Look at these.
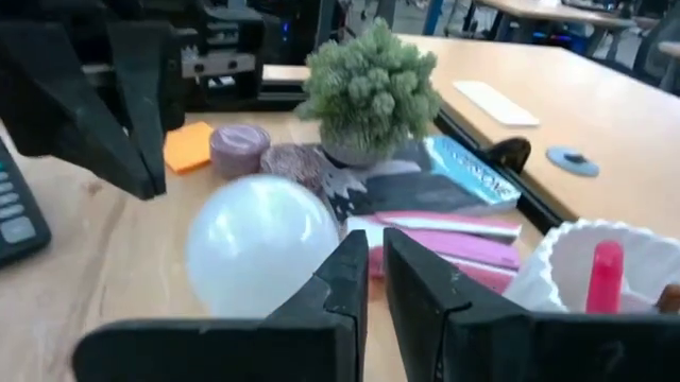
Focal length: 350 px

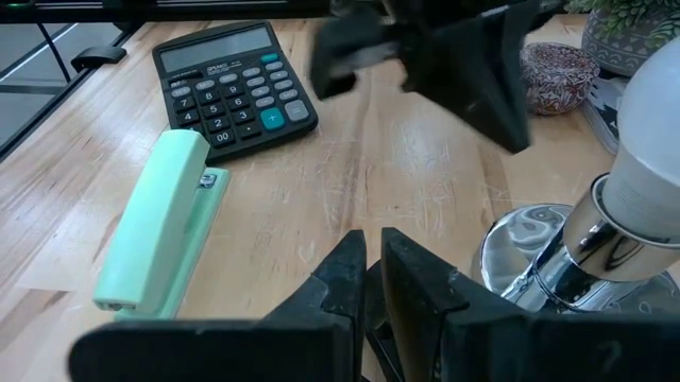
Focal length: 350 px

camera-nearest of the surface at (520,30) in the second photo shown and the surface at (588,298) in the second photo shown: the surface at (588,298) in the second photo shown
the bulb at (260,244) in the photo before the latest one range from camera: 11.5 centimetres
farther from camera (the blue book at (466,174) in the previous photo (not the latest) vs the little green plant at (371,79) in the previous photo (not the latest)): the blue book
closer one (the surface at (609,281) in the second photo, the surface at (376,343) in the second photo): the surface at (609,281) in the second photo
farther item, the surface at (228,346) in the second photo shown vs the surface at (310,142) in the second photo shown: the surface at (310,142) in the second photo shown
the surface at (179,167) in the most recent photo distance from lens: 21.2 centimetres
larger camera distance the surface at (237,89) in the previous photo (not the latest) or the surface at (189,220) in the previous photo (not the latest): the surface at (189,220) in the previous photo (not the latest)
